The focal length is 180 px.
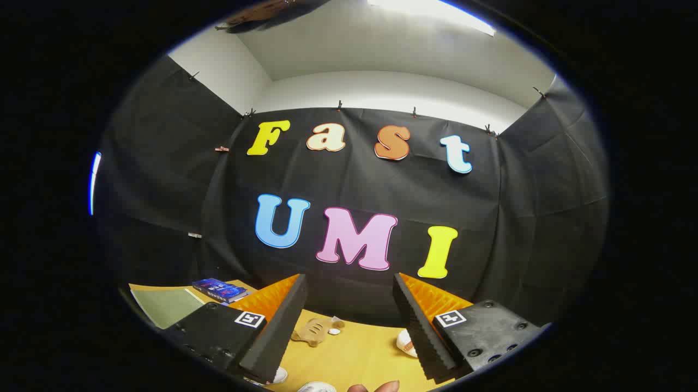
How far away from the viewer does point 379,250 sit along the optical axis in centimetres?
80.5

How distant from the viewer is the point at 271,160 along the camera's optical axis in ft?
3.369

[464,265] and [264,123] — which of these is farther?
[264,123]

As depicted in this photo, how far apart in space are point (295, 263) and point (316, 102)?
146.7 centimetres

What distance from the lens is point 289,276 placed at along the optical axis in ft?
2.711

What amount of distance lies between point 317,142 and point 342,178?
0.331 m

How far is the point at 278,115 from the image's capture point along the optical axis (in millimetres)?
1156

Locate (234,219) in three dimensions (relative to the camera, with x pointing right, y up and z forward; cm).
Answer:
(-77.8, -12.1, 96.8)

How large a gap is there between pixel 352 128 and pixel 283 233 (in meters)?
0.803

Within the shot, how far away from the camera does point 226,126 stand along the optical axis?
1089 mm

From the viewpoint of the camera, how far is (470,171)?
837mm

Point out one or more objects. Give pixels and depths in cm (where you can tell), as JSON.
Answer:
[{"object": "green mat", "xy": [167, 306]}, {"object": "tan shoe", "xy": [312, 331], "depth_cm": 44.6}, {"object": "dark blue book", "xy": [219, 290], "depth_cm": 52.9}, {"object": "white ceiling", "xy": [381, 55]}, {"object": "white shoe", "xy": [406, 342]}, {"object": "yellow desk", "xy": [360, 354]}]

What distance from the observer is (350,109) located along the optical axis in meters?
1.052

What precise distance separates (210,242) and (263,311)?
4.220 ft

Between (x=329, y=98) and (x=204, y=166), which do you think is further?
(x=329, y=98)

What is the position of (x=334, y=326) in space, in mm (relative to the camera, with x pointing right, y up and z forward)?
(-80, -553, 535)

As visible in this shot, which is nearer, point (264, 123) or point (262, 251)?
point (262, 251)

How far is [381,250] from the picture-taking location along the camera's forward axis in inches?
31.67
